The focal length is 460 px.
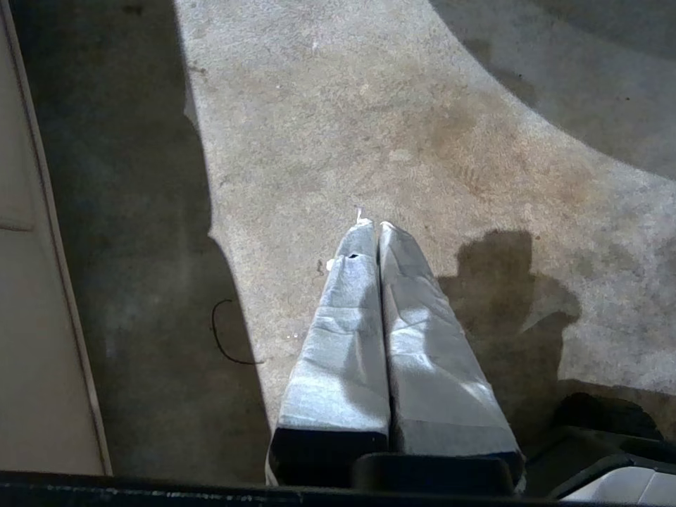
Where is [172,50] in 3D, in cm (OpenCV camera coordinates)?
(-21.0, -25.8, 58.0)

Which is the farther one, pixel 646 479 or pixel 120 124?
pixel 120 124

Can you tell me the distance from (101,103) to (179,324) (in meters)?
0.297

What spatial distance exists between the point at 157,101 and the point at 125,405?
389 millimetres

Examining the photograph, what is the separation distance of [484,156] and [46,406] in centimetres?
54.0

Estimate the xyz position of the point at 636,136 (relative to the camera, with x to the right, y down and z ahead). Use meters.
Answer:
(0.390, -0.152, 0.599)

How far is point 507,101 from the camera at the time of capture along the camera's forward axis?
59.4 centimetres

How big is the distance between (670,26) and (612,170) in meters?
0.203

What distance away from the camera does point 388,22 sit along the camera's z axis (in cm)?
59.0

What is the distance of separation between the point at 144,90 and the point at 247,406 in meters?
0.424

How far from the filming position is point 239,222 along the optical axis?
0.582 meters

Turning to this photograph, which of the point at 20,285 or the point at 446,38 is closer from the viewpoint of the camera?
the point at 20,285

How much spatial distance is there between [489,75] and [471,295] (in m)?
0.285

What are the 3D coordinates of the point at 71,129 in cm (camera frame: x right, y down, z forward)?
(-33.8, -15.7, 57.4)

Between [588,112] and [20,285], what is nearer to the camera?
[20,285]

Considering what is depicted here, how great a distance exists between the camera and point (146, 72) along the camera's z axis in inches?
22.78

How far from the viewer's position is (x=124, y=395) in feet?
1.880

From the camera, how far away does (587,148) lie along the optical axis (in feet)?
1.959

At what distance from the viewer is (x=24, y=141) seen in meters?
0.402

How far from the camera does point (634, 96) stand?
60.0 centimetres

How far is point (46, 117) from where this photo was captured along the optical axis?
22.53 inches
